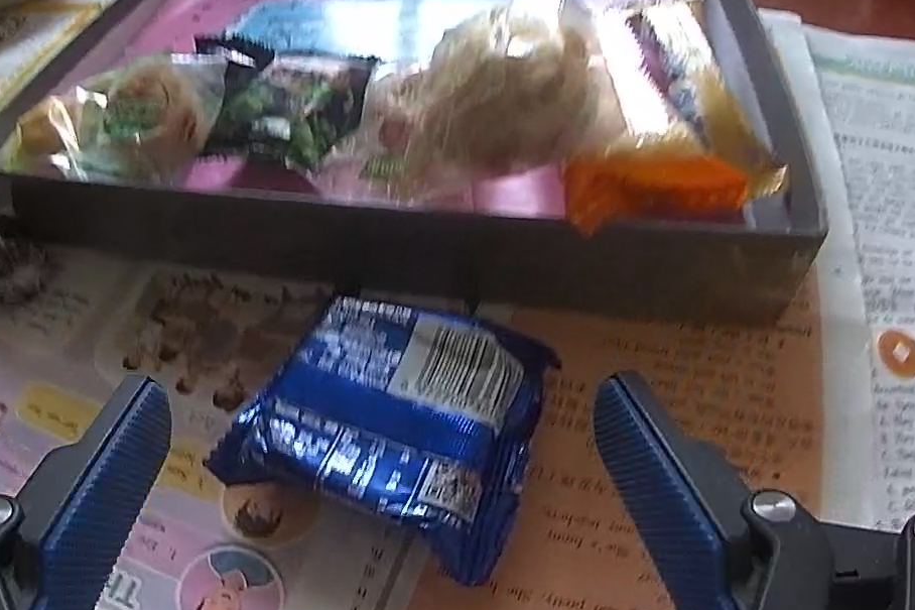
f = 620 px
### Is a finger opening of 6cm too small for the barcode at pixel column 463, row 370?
No

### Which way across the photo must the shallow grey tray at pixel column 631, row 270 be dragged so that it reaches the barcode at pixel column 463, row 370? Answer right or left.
left

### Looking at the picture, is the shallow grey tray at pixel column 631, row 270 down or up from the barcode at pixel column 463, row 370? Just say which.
up

